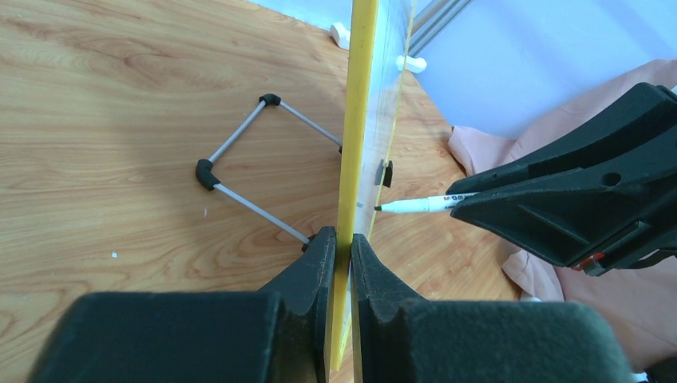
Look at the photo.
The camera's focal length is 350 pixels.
(1) Would moving the gripper 3 cm in its pointing direction leave it still before the marker?
Solution: Yes
(2) Estimate how far the marker sits to the left or right of the gripper tips. Measure in centimeters.
Solution: 5.5 cm right
